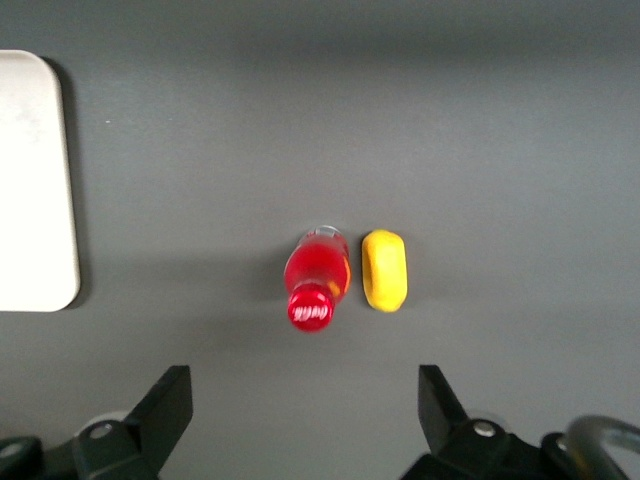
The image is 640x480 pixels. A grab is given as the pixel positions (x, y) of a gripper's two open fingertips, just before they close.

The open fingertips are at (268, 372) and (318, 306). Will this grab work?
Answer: No

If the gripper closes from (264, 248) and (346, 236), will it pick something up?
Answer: No

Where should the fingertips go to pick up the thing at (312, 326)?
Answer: [[277, 276], [354, 292]]

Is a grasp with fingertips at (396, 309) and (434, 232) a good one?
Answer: No

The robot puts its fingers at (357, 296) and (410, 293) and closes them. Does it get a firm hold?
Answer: Yes

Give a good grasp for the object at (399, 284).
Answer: [[369, 308], [394, 225]]

